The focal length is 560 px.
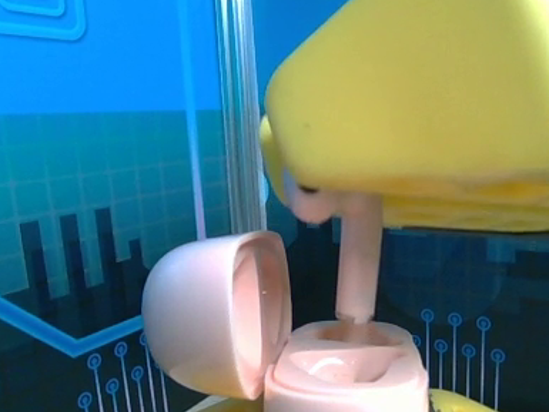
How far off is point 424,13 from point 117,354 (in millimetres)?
677

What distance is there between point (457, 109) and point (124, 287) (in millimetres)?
663

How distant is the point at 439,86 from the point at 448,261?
0.646 metres

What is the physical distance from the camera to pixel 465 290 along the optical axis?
2.171 ft

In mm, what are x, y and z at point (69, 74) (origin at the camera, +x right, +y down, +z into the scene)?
(-215, -138, 619)

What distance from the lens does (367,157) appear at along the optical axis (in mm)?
65

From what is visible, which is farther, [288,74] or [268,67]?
[268,67]

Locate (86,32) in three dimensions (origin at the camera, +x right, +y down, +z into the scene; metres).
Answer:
(-0.202, -0.189, 0.634)

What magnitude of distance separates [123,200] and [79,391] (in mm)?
220

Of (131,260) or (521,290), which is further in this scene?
(131,260)

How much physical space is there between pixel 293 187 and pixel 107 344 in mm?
642

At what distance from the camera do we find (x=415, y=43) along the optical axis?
0.061m

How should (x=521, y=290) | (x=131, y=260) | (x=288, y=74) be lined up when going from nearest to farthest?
(x=288, y=74), (x=521, y=290), (x=131, y=260)

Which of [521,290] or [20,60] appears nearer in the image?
[20,60]

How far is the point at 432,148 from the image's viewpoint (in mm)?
61

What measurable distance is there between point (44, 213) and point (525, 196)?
0.598 metres

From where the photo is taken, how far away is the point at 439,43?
0.194 ft

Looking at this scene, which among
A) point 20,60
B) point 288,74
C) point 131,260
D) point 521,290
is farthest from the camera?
point 131,260

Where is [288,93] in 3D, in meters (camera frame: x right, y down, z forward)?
(0.002, -0.014, 0.070)

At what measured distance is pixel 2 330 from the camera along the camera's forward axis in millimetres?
570

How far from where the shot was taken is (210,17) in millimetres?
779

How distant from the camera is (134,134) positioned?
2.259 ft

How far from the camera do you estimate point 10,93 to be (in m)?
0.572
